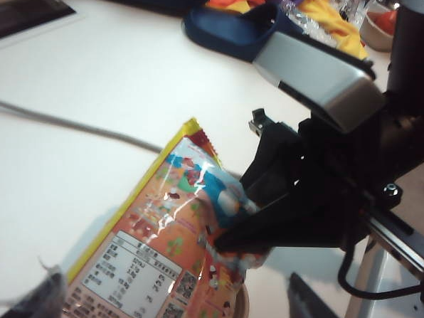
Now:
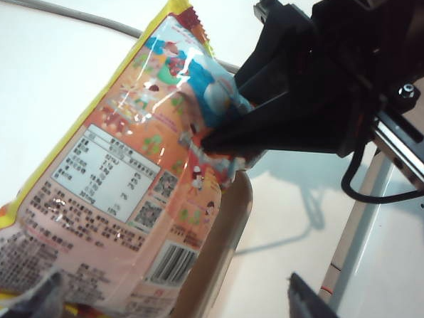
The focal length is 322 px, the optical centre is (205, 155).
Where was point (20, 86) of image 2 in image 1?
[40, 195]
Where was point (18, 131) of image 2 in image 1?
[34, 237]
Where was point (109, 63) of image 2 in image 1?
[120, 172]
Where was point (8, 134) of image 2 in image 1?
[25, 241]
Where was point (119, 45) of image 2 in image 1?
[131, 156]
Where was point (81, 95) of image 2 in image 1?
[94, 202]
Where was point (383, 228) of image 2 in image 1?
out of view
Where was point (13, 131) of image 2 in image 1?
[30, 238]
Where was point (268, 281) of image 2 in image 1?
out of view
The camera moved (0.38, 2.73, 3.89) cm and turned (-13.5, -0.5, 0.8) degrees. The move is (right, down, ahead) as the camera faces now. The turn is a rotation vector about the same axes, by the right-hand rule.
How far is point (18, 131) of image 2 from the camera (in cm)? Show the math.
Same point in image 1: (34, 237)
Lens distortion: small
Without the rotation = (34, 237) rotated by (13.5, 0.5, -0.8) degrees = (44, 161)
Disparity in y = 161 - 131 = 30 px
Pixels from centre = 161 - 155 = 6 px
Depth = (focal length * move down - pixels from centre * move ahead) / disparity = (322 * 2.73 - 6 * 3.89) / 30 = (879.06 - 23.34) / 30 = 855.72 / 30 = 28.5 cm
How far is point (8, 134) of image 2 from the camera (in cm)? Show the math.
Same point in image 1: (25, 241)
Lens distortion: small
Without the rotation = (25, 241) rotated by (13.5, 0.5, -0.8) degrees = (35, 165)
Disparity in y = 165 - 134 = 31 px
Pixels from centre = 165 - 155 = 10 px
Depth = (focal length * move down - pixels from centre * move ahead) / disparity = (322 * 2.73 - 10 * 3.89) / 31 = (879.06 - 38.9) / 31 = 840.16 / 31 = 27.1 cm
